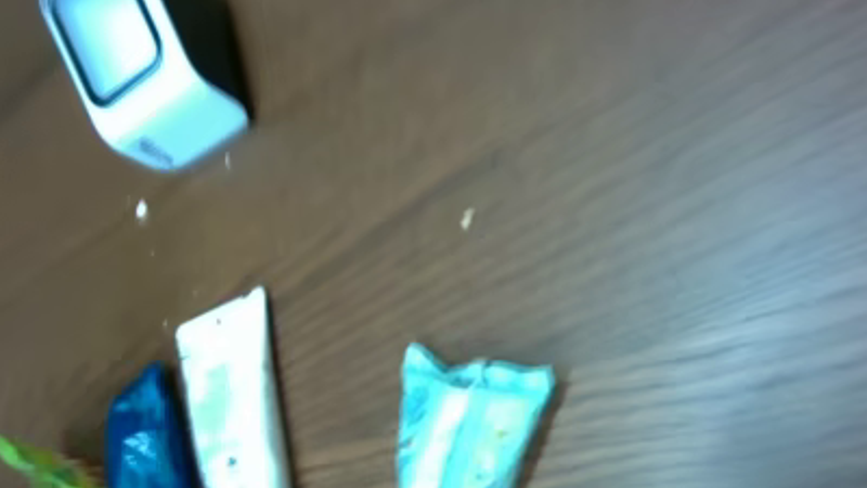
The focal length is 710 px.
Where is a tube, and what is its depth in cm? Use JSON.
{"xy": [222, 337], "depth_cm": 44.3}
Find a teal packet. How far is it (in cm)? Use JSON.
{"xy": [473, 402], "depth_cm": 32.1}
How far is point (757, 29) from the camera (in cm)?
29.7
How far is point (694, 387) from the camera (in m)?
0.304
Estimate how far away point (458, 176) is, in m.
0.373
